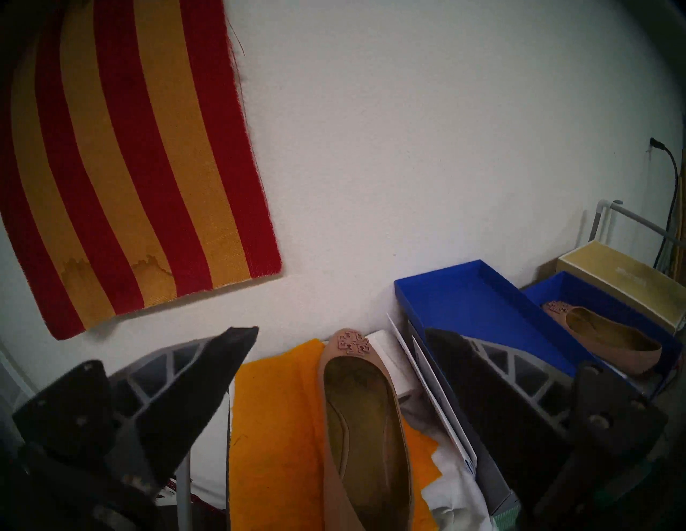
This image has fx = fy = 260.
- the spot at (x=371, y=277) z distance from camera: 43.4 centimetres
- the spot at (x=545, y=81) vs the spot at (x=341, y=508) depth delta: 19.6 centimetres
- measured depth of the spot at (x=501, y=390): 6.7 centimetres
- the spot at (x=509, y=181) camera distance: 42.7 centimetres
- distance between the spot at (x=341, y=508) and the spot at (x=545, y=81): 62.0 centimetres
